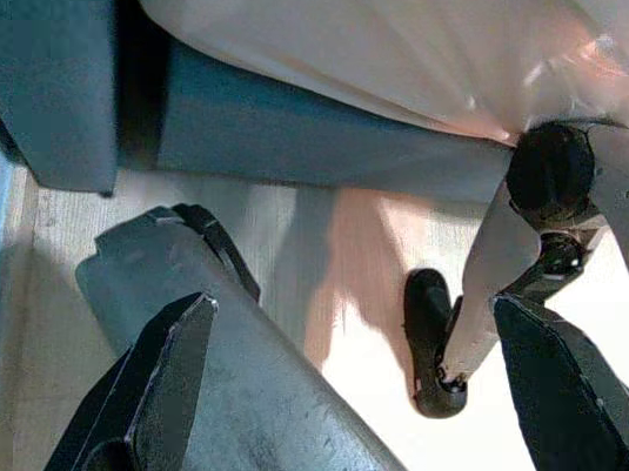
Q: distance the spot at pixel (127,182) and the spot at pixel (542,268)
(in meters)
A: About 0.470 meters, straight-line.
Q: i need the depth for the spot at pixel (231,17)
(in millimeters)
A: The depth is 299 millimeters.
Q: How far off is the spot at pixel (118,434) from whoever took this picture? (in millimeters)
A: Roughly 68 millimeters from the viewpoint.
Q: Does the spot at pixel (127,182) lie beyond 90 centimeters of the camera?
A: No
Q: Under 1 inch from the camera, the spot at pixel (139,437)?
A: No
